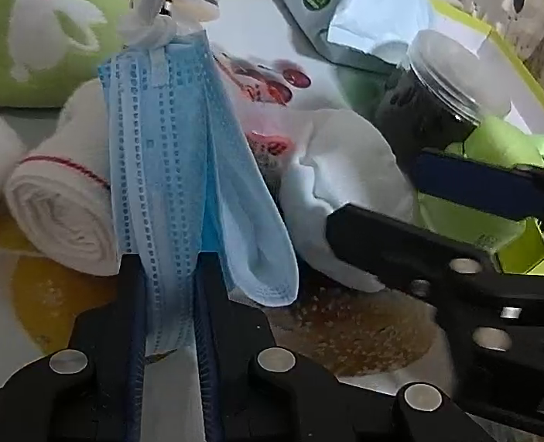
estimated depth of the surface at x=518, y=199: 6.6 in
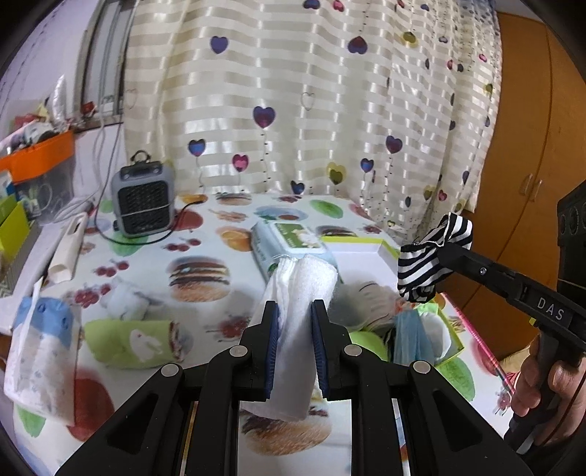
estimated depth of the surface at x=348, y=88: 20.0 in
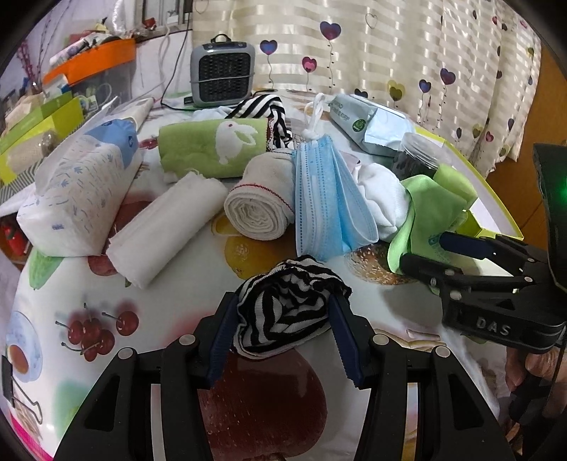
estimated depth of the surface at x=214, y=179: 6.5 in
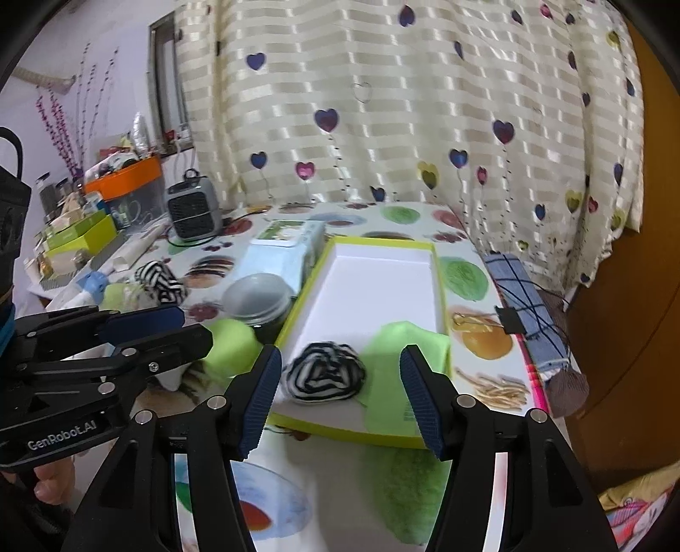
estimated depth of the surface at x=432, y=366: 8.1 in
